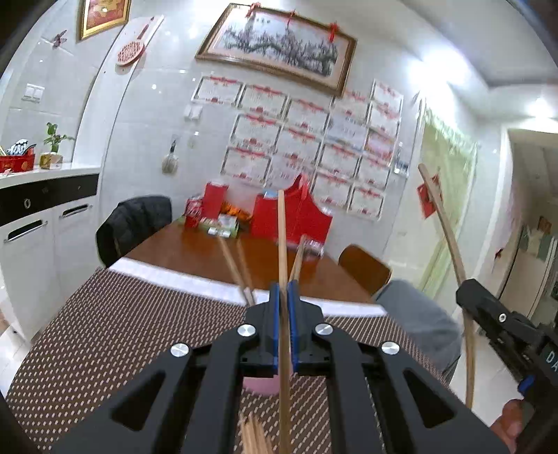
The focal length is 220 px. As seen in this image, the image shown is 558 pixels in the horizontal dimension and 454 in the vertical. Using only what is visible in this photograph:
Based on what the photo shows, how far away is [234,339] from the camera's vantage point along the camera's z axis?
7.5 centimetres

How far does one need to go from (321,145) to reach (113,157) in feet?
4.37

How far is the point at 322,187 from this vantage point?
4.196 feet

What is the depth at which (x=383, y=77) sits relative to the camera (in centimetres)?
112.3

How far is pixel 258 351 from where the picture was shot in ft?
0.24

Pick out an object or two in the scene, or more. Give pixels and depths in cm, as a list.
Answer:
- pink cup [260, 384]: 24.9 cm

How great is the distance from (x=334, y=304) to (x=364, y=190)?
969 mm

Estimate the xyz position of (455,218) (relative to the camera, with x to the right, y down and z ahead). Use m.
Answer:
(1.723, -0.149, 1.592)

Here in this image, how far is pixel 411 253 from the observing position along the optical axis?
5.511 feet

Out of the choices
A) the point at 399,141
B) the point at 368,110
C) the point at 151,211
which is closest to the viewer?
the point at 151,211

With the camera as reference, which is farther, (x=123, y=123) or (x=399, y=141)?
(x=399, y=141)

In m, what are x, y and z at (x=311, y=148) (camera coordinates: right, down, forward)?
(0.181, -0.507, 1.205)

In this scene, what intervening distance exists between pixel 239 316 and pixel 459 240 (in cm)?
228.6

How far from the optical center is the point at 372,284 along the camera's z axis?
0.90 metres

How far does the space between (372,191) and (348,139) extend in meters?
0.39

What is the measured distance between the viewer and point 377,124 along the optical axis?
1220 mm

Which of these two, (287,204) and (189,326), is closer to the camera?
(189,326)

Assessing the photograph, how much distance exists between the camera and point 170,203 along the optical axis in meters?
0.96
